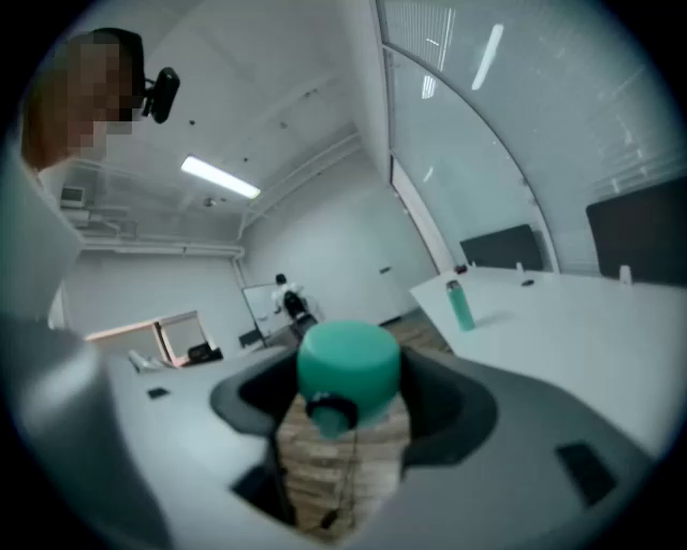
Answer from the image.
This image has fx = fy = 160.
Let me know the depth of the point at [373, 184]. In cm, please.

Roughly 290.7 cm.

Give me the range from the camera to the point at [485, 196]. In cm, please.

Roughly 72.6 cm.

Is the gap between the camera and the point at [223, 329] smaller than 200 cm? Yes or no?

No.

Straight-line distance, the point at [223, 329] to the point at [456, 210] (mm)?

Roughly 3959 mm.

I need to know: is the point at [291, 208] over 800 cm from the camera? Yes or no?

No.

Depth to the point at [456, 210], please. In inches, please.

Roughly 44.3 in.

